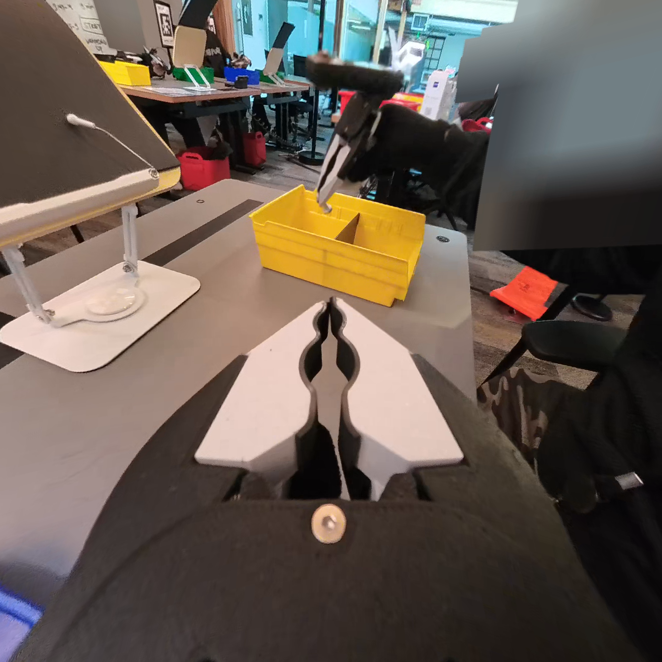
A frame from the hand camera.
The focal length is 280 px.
Estimate the distance from the camera to the surface at (x=89, y=447). No need to be exact.
29 centimeters
Estimate the distance from the camera to the surface at (x=107, y=178). No need to be exact.
33 centimeters
Estimate the distance from the camera to the surface at (x=182, y=536). No need to be exact.
5 centimeters
Estimate the distance from the camera to the surface at (x=251, y=559). No need to be exact.
5 centimeters
